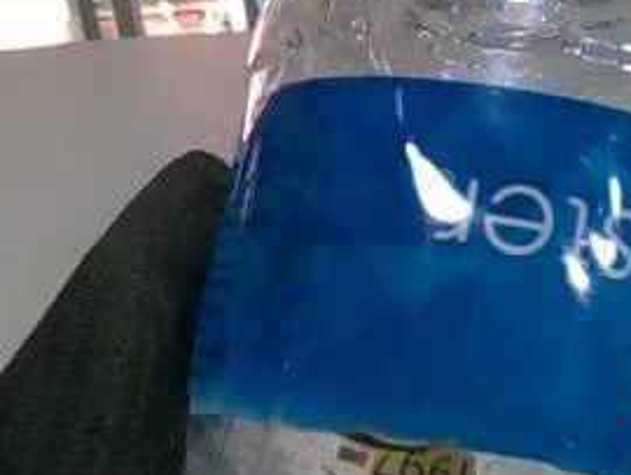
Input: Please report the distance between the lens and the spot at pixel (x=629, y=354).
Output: 6.5 cm
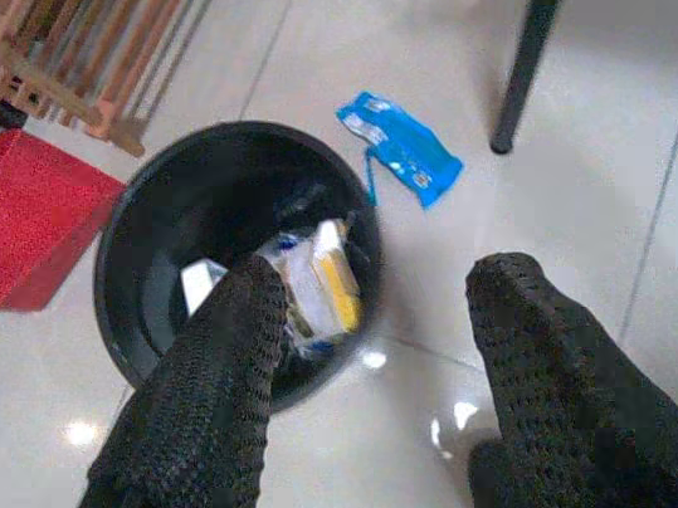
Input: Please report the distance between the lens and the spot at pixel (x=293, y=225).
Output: 56.4 cm
